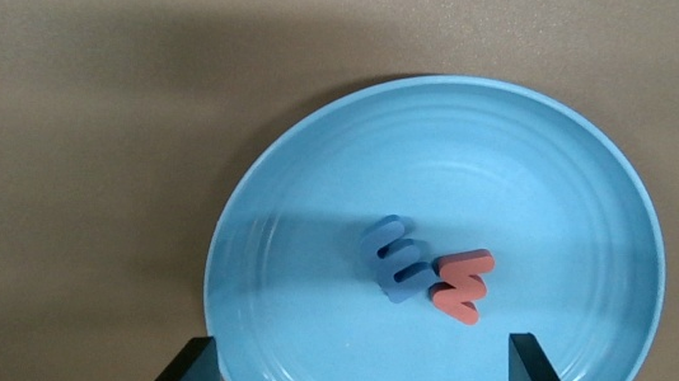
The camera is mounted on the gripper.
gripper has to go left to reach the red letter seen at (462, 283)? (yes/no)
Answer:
no
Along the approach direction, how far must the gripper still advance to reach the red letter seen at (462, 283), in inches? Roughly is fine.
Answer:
2
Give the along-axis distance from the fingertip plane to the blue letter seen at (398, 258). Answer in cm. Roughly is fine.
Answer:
6
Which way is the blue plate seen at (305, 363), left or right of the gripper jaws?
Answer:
left
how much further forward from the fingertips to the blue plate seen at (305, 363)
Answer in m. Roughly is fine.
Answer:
0.06
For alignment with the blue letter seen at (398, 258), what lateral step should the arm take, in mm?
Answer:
right 12
